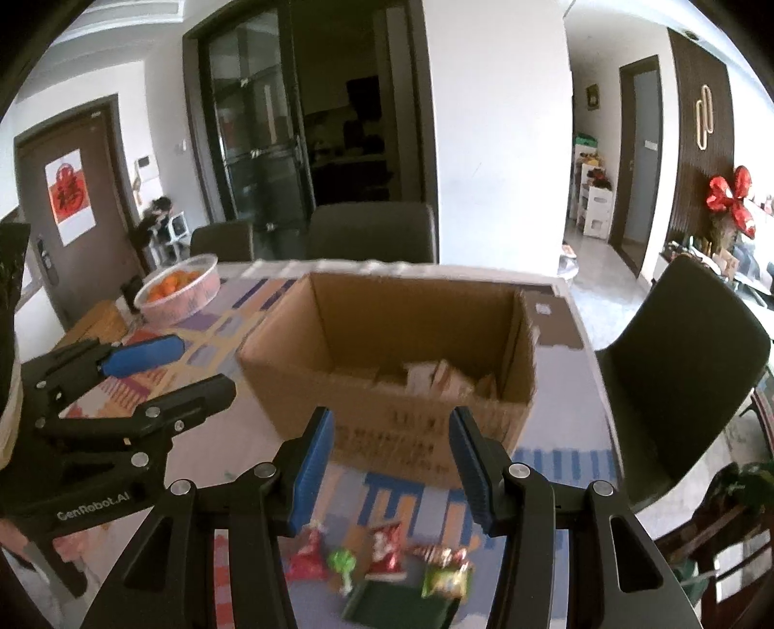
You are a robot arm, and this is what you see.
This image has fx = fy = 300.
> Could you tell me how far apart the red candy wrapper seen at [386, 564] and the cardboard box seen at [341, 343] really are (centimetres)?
26.6cm
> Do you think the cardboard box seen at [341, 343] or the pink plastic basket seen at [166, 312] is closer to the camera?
the cardboard box
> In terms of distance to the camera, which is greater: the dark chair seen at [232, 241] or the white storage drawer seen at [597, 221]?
the white storage drawer
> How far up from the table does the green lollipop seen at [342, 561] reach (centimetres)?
2.4cm
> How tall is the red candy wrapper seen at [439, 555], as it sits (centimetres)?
1.8cm
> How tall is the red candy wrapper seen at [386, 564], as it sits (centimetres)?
1.9cm
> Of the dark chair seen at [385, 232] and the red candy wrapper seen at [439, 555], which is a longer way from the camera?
the dark chair
